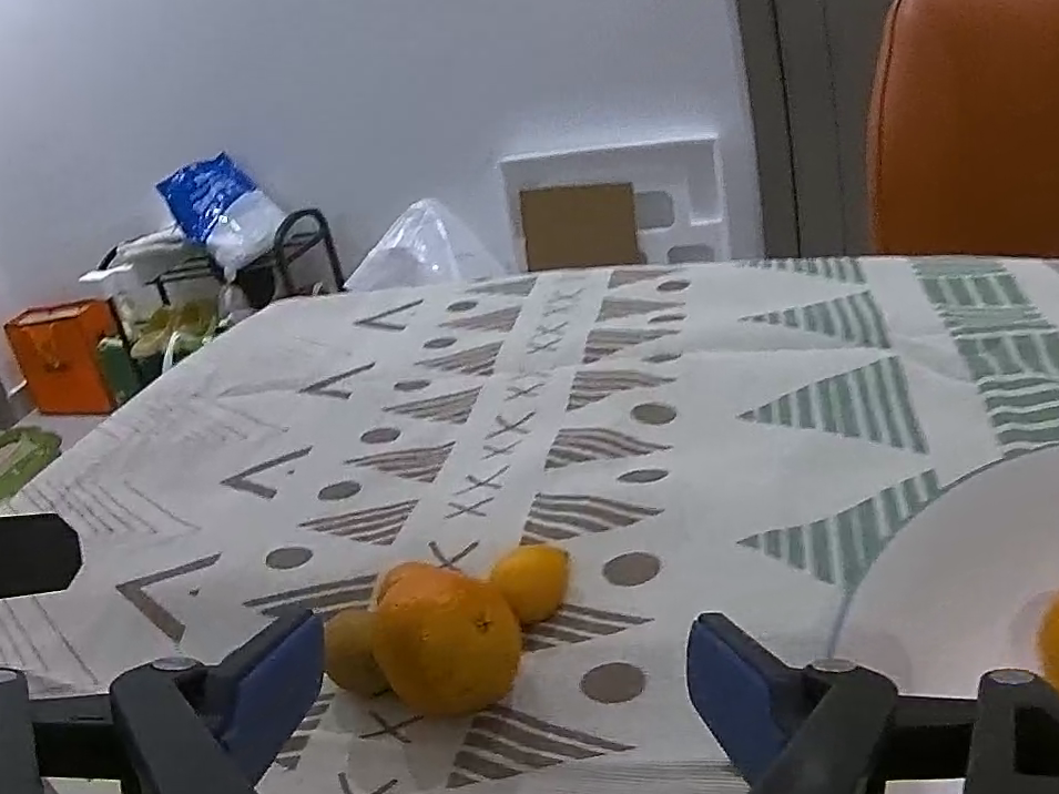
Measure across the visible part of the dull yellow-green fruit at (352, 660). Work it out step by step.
Real size ≈ 2.7 cm
Endpoints: (342, 610), (360, 696)
Size in pixels = sqrt((360 - 342)^2 + (696 - 610)^2) = 88 px
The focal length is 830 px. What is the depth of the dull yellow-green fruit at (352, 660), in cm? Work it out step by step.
Distance from the camera = focal length * real size / size in pixels = 830 * 2.7 / 88 = 25.5 cm
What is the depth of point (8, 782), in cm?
6.1
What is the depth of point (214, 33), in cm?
175.0
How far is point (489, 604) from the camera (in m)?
0.225
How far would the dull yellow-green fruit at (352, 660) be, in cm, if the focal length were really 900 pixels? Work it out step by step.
Distance from the camera = focal length * real size / size in pixels = 900 * 2.7 / 88 = 27.6 cm
